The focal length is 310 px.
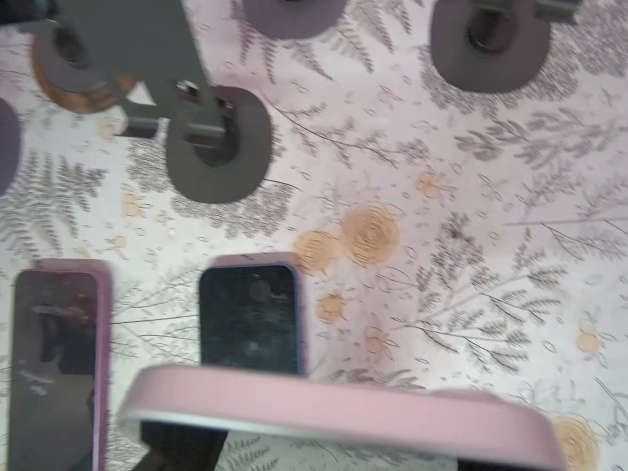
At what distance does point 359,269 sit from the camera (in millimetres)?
213

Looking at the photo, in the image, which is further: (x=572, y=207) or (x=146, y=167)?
(x=146, y=167)

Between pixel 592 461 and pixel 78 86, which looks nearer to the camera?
pixel 592 461

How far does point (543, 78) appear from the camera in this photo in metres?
0.204

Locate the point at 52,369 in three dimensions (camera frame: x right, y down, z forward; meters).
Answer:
(-0.187, 0.091, 0.229)

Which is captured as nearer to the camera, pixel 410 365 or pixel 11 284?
pixel 410 365

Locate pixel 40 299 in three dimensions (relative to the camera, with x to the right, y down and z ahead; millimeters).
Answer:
(-198, 44, 232)

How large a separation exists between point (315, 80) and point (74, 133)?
19.2 cm

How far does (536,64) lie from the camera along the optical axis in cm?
20.5

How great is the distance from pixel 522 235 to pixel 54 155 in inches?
13.84

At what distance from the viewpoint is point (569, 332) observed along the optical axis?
0.626ft

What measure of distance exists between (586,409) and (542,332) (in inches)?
2.04

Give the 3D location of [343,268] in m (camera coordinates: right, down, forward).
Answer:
(0.021, 0.022, 0.214)

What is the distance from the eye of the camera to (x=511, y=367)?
0.194m

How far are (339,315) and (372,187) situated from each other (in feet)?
0.287

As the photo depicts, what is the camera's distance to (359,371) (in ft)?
0.682

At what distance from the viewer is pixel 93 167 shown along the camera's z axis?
0.246m

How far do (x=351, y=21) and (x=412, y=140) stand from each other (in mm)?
95

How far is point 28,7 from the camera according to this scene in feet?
0.589

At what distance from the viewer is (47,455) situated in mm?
227

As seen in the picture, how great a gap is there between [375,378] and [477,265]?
0.100m
